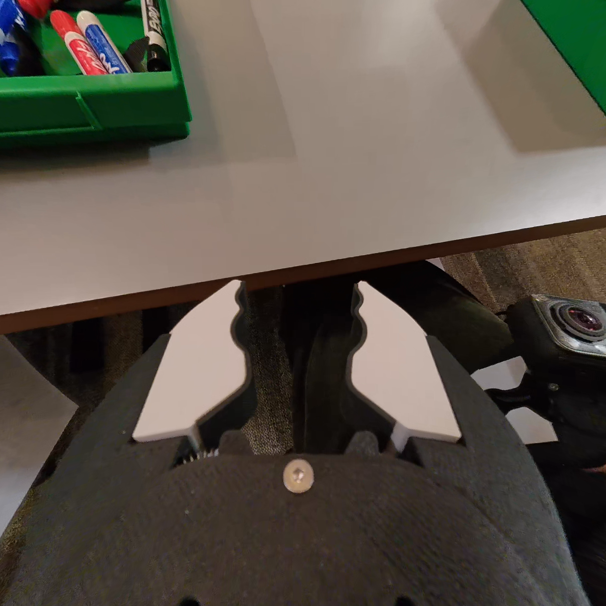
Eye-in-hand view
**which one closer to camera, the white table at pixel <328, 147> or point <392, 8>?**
white table at pixel <328, 147>

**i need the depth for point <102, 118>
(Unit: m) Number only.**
0.174

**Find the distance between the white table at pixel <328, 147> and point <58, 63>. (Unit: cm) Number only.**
24.9

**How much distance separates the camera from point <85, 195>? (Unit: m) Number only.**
0.191

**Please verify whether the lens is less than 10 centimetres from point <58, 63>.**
No.

